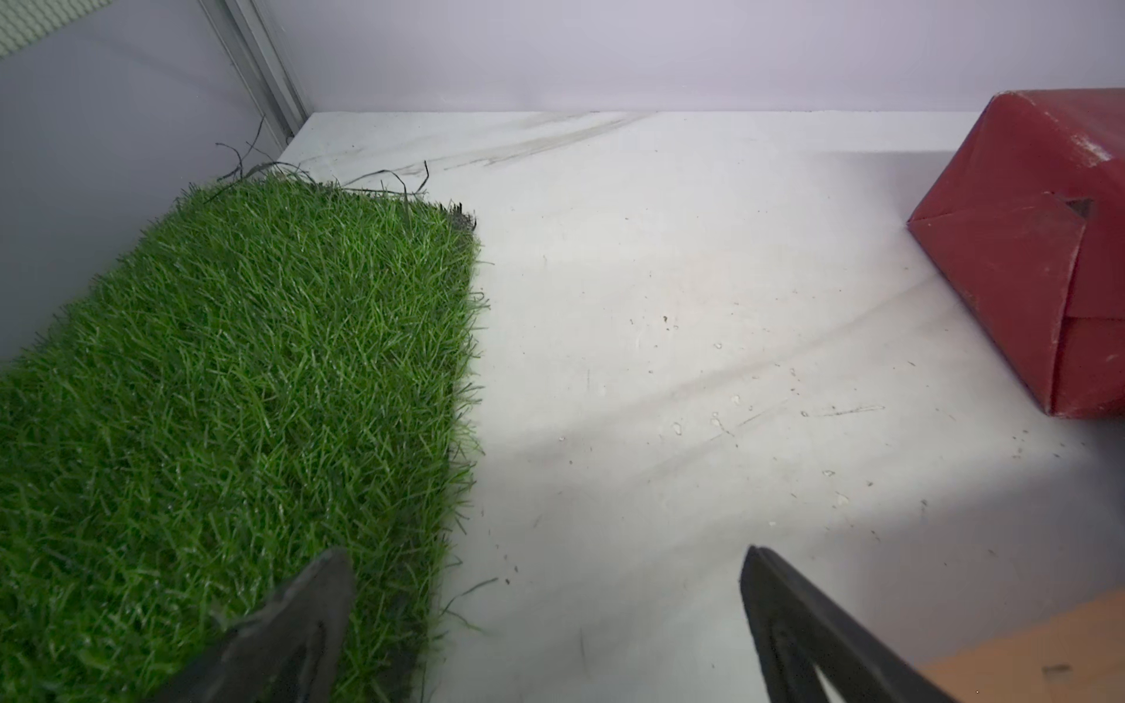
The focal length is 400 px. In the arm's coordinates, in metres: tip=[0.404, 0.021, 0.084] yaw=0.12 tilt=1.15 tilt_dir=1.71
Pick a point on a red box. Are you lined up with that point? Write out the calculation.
Red box: pixel (1017, 223)
Going straight down, the gripper lands at: (562, 611)
Gap right in the picture ≈ 0.219 m
Gap up in the picture ≈ 0.139 m
Picture right, in the arm's axes = (cos(yaw), sin(yaw)) = (cos(0.12), sin(0.12)) = (0.993, 0.120)
Picture up, in the arm's axes = (-sin(yaw), cos(yaw)) = (-0.120, 0.993)
Move = gap right × picture right + gap up × picture up = 0.219 × (0.993, 0.120) + 0.139 × (-0.120, 0.993) = (0.201, 0.164) m
New position = tip + move = (0.404, 0.021) + (0.201, 0.164) = (0.605, 0.185) m
Distance to move = √(0.201² + 0.164²) = 0.259 m
Lined up (within 0.02 m)? 0.259 ≥ 0.02, so no
